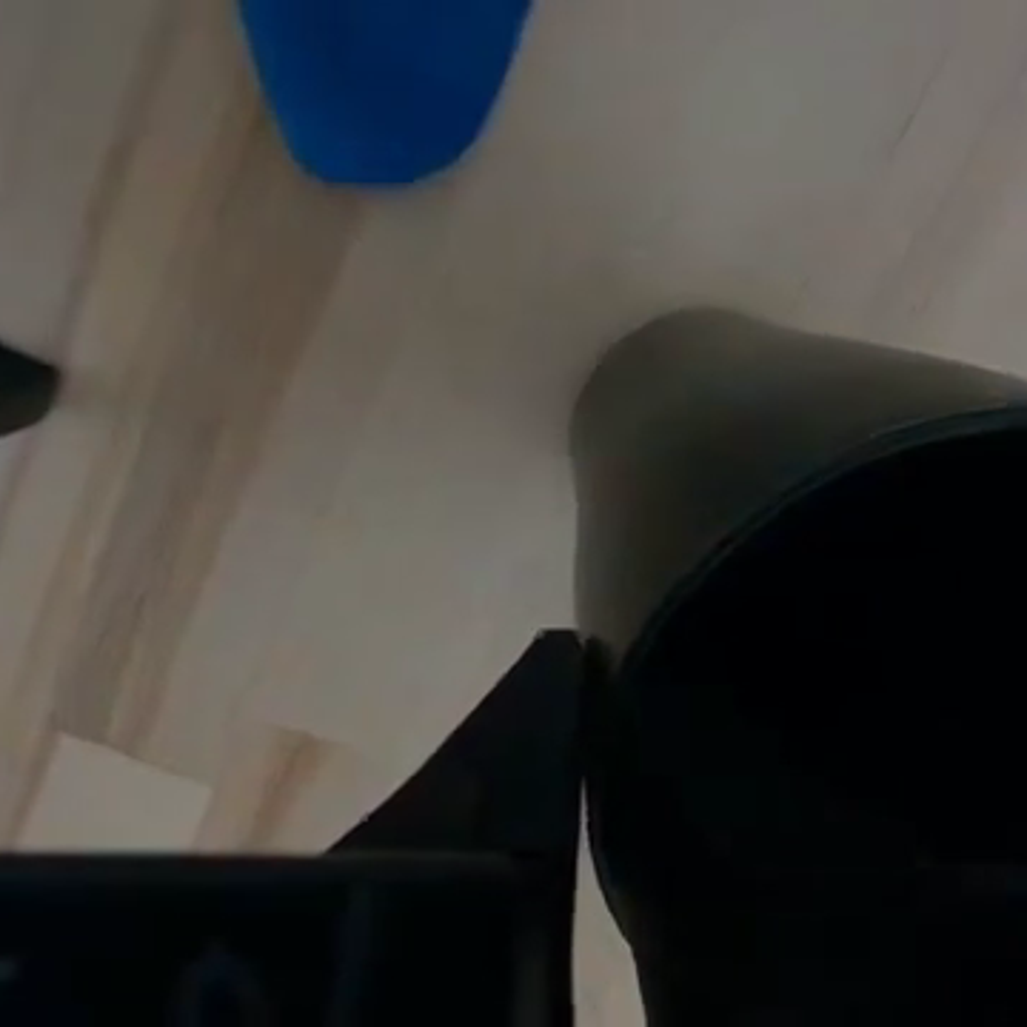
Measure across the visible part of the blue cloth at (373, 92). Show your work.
True size ≈ 4.6 cm
Opposite edges: (266, 92), (497, 92)
Size in pixels = 497 − 266 = 231 px
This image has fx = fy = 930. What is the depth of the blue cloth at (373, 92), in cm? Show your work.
Depth = focal length × true size ÷ size in pixels = 930 × 4.6 ÷ 231 = 18.5 cm
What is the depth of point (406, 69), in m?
0.180
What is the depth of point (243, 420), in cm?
21.2
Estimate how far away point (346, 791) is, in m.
0.243
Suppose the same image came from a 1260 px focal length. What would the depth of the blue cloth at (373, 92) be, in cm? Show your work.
Depth = focal length × true size ÷ size in pixels = 1260 × 4.6 ÷ 231 = 25.1 cm
